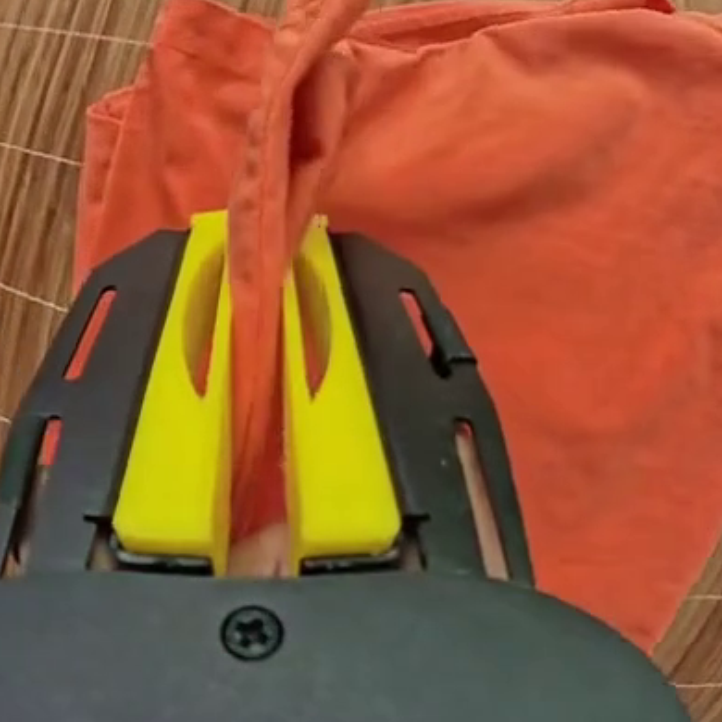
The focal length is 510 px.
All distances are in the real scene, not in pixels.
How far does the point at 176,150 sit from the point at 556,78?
0.473ft

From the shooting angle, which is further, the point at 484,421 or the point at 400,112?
the point at 400,112

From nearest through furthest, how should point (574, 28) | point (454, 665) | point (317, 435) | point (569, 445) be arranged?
point (454, 665) < point (317, 435) < point (574, 28) < point (569, 445)

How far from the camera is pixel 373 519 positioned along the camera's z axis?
69 mm

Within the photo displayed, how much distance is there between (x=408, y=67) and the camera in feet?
0.542

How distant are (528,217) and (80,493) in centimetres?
16.6

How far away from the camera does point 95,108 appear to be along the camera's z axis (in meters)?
0.167

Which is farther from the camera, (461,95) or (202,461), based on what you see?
(461,95)

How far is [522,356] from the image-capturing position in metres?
0.191

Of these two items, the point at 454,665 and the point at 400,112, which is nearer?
the point at 454,665

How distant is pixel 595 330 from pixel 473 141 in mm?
84

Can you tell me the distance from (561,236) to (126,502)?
0.169 m

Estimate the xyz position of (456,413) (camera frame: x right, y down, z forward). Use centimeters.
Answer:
(1.5, 0.8, 8.1)

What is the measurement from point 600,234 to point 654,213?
0.080ft

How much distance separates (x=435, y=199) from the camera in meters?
0.171

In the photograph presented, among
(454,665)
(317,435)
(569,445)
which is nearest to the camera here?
(454,665)

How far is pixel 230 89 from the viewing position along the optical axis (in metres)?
0.172

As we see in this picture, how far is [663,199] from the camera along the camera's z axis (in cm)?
17.6

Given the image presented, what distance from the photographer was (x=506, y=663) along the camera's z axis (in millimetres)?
52

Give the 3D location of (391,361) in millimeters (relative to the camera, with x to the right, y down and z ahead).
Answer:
(5, 0, 86)

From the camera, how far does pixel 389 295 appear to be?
0.096m

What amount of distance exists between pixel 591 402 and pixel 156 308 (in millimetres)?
169

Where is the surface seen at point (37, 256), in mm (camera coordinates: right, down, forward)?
(-138, -40, 188)
